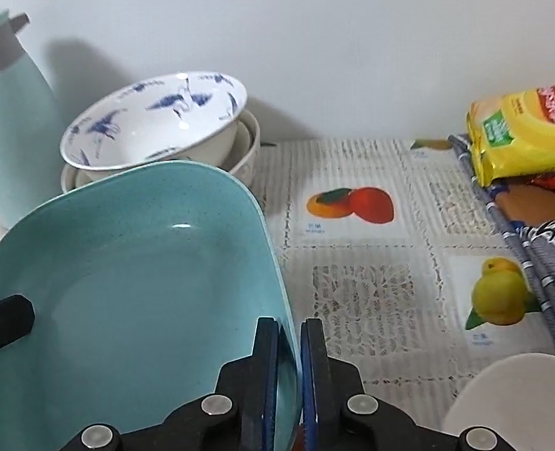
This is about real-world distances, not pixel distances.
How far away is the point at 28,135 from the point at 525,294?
487 millimetres

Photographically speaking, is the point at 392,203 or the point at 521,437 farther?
the point at 392,203

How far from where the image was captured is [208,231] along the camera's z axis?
0.546 ft

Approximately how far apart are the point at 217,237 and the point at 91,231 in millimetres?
65

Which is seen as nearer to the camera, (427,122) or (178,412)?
(178,412)

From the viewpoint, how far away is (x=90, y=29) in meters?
0.365

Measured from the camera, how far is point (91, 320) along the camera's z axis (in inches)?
6.17

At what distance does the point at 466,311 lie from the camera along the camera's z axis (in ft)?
0.875

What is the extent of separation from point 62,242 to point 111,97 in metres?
0.264

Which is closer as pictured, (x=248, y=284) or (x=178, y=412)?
(x=178, y=412)

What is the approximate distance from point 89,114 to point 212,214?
0.278 meters

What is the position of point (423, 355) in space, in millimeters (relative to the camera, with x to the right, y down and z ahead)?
(102, 92, 247)

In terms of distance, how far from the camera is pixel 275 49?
0.394 meters

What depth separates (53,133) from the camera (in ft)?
1.165

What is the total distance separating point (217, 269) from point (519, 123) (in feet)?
1.096

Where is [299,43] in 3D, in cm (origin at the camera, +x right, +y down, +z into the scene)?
(2.3, -19.9, 38.8)

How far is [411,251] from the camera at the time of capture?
31.5 centimetres

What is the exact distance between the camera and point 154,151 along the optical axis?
0.400m

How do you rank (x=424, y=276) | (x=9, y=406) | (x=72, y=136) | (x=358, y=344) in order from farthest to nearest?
(x=72, y=136) > (x=424, y=276) > (x=358, y=344) > (x=9, y=406)

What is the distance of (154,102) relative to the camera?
1.304ft

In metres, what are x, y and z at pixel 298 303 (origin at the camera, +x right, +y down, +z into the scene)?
(0.016, 0.059, 0.288)

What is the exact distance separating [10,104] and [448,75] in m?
0.481

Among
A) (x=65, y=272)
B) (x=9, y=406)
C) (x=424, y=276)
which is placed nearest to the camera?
(x=9, y=406)
